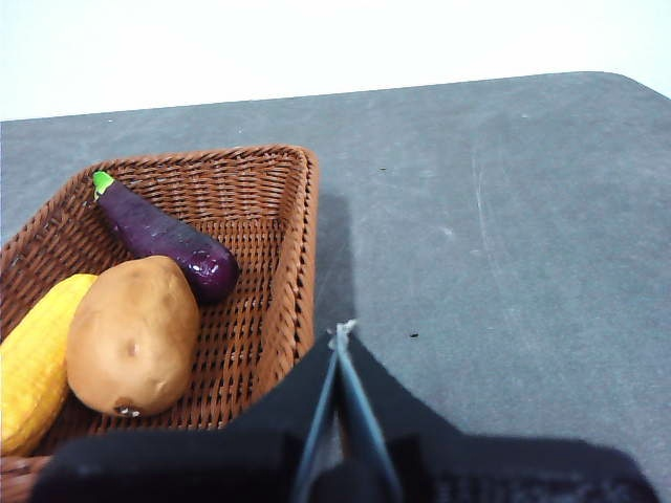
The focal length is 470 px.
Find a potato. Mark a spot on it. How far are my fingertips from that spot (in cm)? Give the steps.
Where the fingertips would meet: at (343, 341), depth ≈ 13.4 cm
Potato: at (136, 324), depth ≈ 22.4 cm
Ahead = object depth − fingertip depth = 22.4 − 13.4 = 9.0 cm
Right of the fingertips ≈ -9.7 cm
Down from the fingertips ≈ 0.9 cm
Total distance = √(ahead² + right² + down²) = √(9.0² + (-9.7)² + 0.9²) = 13.3 cm
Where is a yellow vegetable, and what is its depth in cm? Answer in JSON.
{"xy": [34, 350], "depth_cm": 22.9}
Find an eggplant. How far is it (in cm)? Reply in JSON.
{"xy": [148, 231], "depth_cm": 31.6}
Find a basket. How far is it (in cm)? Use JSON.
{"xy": [250, 196], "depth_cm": 39.7}
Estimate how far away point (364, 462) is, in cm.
8.9
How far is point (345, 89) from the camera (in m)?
0.712
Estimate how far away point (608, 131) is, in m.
0.517
